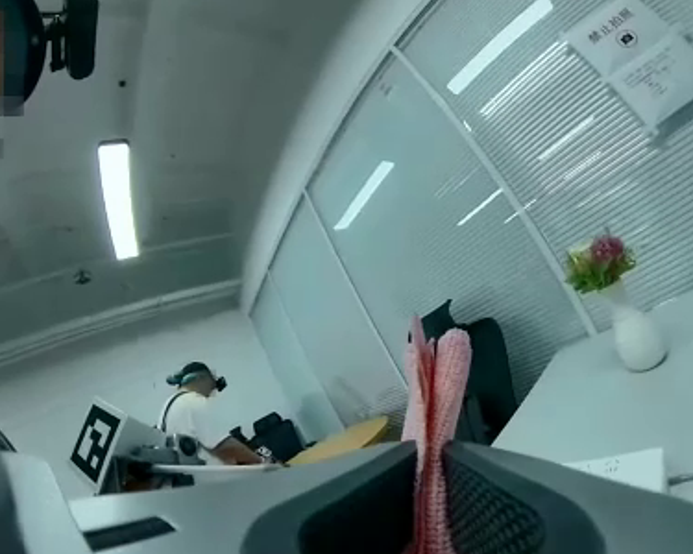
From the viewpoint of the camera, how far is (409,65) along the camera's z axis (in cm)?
126.3

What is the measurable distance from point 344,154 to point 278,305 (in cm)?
180.8

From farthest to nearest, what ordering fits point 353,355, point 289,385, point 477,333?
point 289,385 > point 353,355 > point 477,333

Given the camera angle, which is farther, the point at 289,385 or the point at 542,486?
the point at 289,385

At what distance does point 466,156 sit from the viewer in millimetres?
1100

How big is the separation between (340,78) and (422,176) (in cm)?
97.1

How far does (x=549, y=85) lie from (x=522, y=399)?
4.401 ft

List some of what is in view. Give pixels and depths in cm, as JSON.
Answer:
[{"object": "cloth", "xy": [435, 436], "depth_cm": 9.0}]

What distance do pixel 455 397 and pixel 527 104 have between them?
1.220 meters

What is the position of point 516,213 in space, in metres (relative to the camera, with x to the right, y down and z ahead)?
(0.652, -0.273, 0.957)

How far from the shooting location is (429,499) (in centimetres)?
8.5

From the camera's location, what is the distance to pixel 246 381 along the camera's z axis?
3.556 meters

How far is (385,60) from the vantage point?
138.4cm

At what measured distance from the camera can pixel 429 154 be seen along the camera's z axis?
4.127 ft

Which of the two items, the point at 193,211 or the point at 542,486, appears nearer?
the point at 542,486

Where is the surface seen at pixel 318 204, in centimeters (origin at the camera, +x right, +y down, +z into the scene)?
(-20.9, -52.8, 208.4)

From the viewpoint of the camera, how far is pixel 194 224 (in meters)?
3.566

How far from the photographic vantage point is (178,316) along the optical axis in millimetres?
3636
